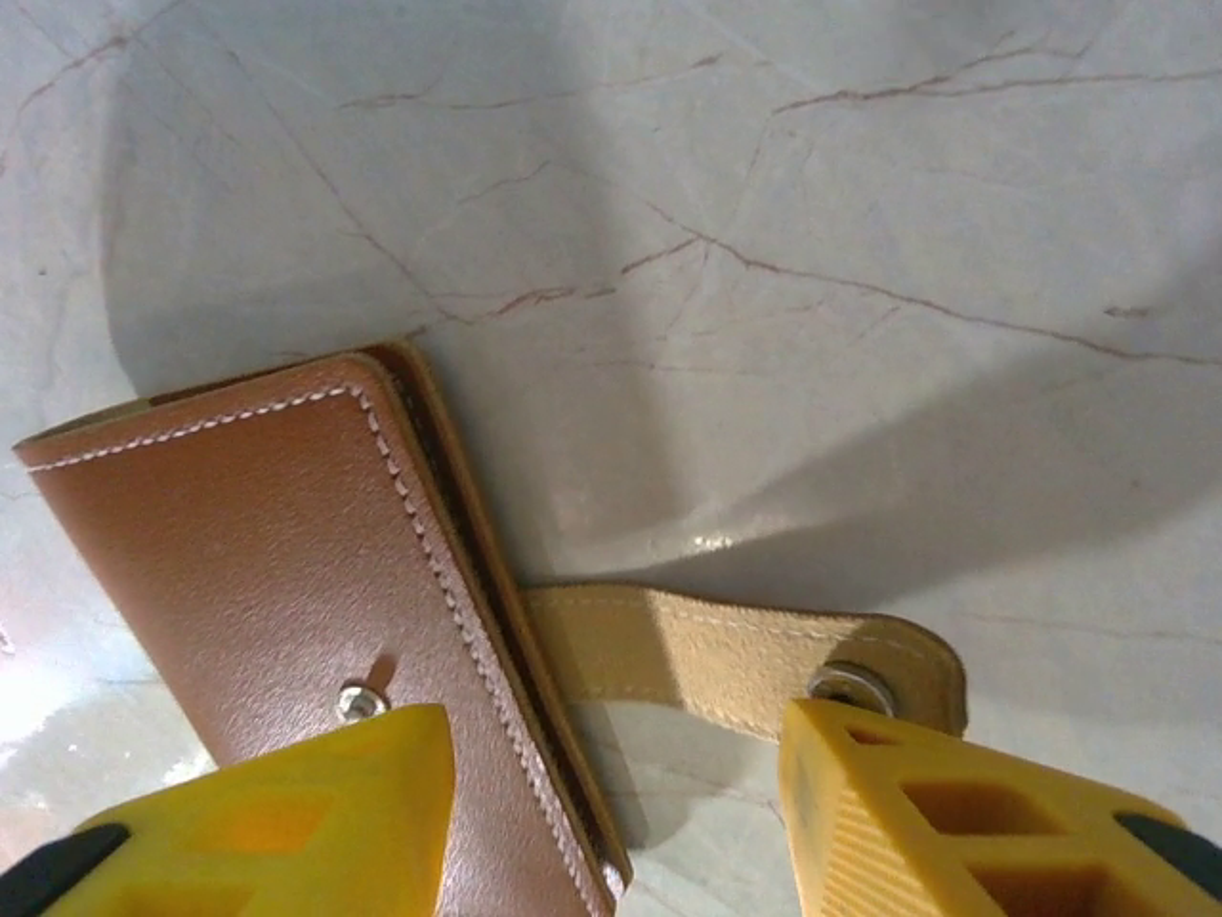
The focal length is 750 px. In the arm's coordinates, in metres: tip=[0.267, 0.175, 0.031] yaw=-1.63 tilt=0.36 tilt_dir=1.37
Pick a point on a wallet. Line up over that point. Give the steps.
Wallet: at (281, 526)
Going straight down, the gripper lands at: (660, 650)
Error right in the image ≈ -0.050 m
Error up in the image ≈ 0.020 m
Image right, in the arm's axes = (cos(yaw), sin(yaw)) = (cos(-1.63), sin(-1.63)) = (-0.059, -0.998)
Image up, in the arm's axes = (-sin(yaw), cos(yaw)) = (0.998, -0.059)
Move = error right × image right + error up × image up = -0.050 × (-0.059, -0.998) + 0.020 × (0.998, -0.059) = (0.023, 0.049) m
Target = tip + move = (0.267, 0.175) + (0.023, 0.049) = (0.290, 0.224) m
Distance to move = √(0.023² + 0.049²) = 0.054 m
Lined up before the move (within 0.02 m)? 0.054 ≥ 0.02, so no
